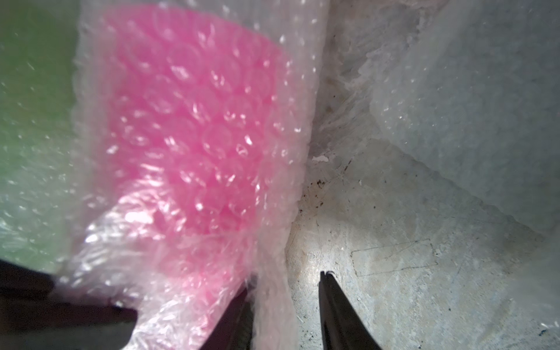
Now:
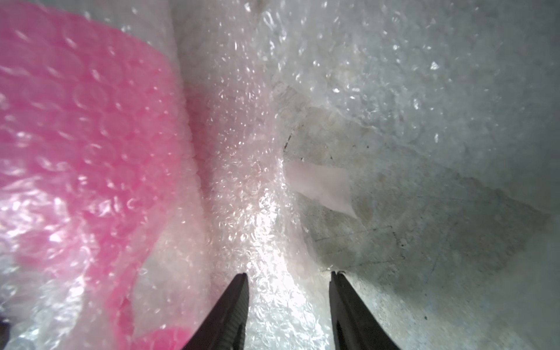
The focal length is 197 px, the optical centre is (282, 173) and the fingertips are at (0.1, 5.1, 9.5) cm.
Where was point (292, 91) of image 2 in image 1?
[356, 123]
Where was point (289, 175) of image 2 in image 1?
[346, 193]
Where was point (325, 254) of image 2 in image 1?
[373, 261]
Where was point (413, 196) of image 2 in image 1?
[448, 216]
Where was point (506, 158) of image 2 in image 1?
[517, 193]
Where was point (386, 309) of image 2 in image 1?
[419, 304]
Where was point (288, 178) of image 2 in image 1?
[346, 196]
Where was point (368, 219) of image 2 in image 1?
[411, 233]
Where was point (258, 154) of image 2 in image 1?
[320, 173]
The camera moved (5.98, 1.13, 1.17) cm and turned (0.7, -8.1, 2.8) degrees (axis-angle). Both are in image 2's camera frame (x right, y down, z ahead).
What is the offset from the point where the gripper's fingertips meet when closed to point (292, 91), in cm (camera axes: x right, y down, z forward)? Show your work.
In image 1: (356, 123)
Lens distortion: small
Corrected for the turn = (356, 123) rotated by (-0.7, 8.1, -2.8) degrees = (387, 118)
Parallax in x = 387 − 292 = 95 px
Pixels from centre = 387 − 282 = 105 px
Depth = (focal length × move right − pixels from centre × move ahead) ÷ parallax = (197 × 5.98 − 105 × 1.17) ÷ 95 = (1178.06 − 122.85) ÷ 95 = 1055.21 ÷ 95 = 11.1 cm
Right of the camera ≈ 0.6 cm
Down from the camera ≈ -4.3 cm
From the fingertips = (right, down, depth) − fingertips = (0.6, -4.3, 11.1) − (0.1, 5.1, 9.5) = (0.5, -9.4, 1.6) cm
Between the fingers? no
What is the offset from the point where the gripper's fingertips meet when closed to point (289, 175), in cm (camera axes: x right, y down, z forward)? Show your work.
In image 1: (346, 193)
Lens distortion: small
Corrected for the turn = (346, 193) rotated by (-0.7, 8.1, -2.8) degrees = (380, 193)
Parallax in x = 380 − 289 = 91 px
Pixels from centre = 380 − 282 = 98 px
Depth = (focal length × move right − pixels from centre × move ahead) ÷ parallax = (197 × 5.98 − 98 × 1.17) ÷ 91 = (1178.06 − 114.66) ÷ 91 = 1063.4 ÷ 91 = 11.7 cm
Right of the camera = (x − centre x) × depth ÷ focal length = (289 − 282) × 11.7 ÷ 197 = 0.4 cm
Down from the camera = (y − centre y) × depth ÷ focal length = (175 − 173) × 11.7 ÷ 197 = 0.1 cm
From the fingertips = (right, down, depth) − fingertips = (0.4, 0.1, 11.7) − (0.1, 5.1, 9.5) = (0.3, -5.0, 2.2) cm
Between the fingers? no
